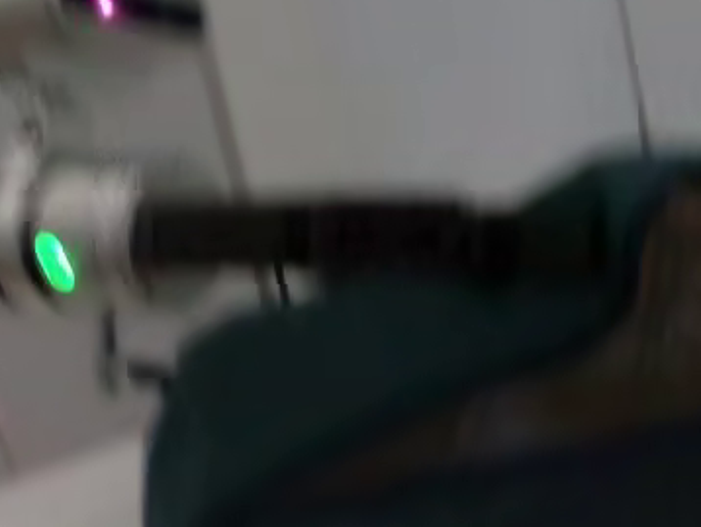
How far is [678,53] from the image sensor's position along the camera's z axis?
0.617 m

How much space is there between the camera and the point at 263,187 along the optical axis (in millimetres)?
1191

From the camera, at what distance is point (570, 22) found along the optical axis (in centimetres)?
68.3

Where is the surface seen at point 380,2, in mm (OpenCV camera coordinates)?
(22, -189, 869)

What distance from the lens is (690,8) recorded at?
59.9 cm

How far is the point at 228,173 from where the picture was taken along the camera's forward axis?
124.2cm

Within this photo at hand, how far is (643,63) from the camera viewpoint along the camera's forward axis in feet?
2.127

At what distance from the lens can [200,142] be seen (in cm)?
124.2

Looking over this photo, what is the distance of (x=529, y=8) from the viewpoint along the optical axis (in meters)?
0.715

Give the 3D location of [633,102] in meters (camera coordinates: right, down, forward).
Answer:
(0.155, -0.088, 0.670)

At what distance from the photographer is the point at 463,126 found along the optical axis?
0.824 m
